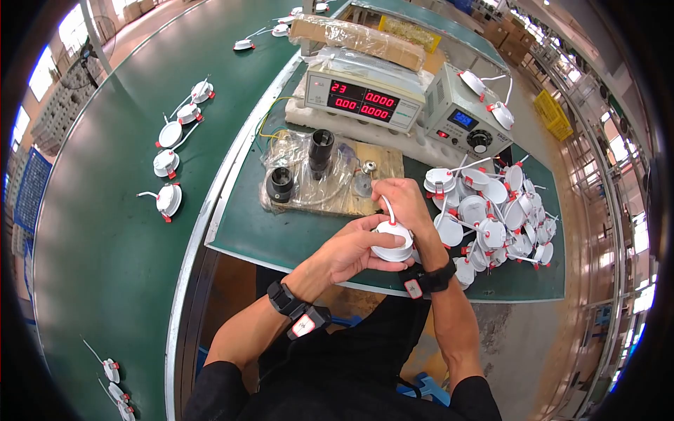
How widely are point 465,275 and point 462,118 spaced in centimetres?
32.5

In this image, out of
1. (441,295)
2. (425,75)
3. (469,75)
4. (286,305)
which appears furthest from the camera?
(425,75)

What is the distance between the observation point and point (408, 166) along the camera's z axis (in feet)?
1.503

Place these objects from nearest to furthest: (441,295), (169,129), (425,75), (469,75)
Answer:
(441,295) → (469,75) → (169,129) → (425,75)

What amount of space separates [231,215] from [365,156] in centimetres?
29.1

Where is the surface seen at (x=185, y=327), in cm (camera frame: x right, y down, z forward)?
(-30.9, 24.8, 31.3)

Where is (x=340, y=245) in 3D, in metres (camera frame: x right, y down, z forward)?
(0.007, 0.051, 0.281)

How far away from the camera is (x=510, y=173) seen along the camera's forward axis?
1.328ft

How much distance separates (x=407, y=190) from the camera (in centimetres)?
33.3

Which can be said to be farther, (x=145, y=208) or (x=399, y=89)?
(x=145, y=208)

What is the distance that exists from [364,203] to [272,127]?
268 millimetres

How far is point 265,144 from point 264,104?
13.1 cm

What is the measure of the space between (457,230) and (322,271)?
0.290 meters

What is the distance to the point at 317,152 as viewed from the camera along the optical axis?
357mm

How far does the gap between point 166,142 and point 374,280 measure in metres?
0.589

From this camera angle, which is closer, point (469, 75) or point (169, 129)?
point (469, 75)

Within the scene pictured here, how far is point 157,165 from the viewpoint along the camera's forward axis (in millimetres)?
376

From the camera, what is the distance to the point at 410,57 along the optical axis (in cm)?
35.3

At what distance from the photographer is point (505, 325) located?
1.188 metres

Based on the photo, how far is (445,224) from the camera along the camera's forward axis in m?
0.392

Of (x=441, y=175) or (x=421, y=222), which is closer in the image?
(x=421, y=222)

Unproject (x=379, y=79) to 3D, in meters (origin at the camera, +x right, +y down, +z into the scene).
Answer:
(0.078, -0.225, 0.326)

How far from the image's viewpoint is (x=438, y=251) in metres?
0.303
